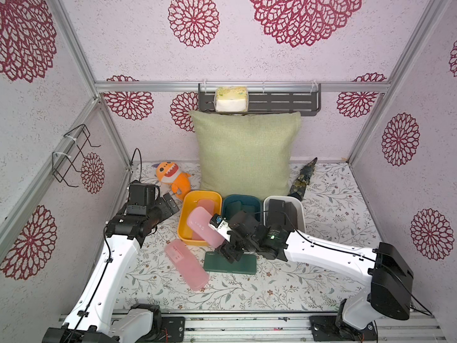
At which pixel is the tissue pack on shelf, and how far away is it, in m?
(228, 99), 0.921 m
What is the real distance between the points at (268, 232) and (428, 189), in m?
0.63
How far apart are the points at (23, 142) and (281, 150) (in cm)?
80.1
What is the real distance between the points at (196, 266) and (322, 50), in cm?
93.0
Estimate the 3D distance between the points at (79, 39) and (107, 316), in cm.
90.5
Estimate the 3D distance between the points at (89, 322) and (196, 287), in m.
0.48
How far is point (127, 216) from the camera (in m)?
0.54
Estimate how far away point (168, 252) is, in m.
0.91
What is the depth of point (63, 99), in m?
0.79
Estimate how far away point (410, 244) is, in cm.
88.2
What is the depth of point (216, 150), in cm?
92.1
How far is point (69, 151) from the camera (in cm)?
77.3
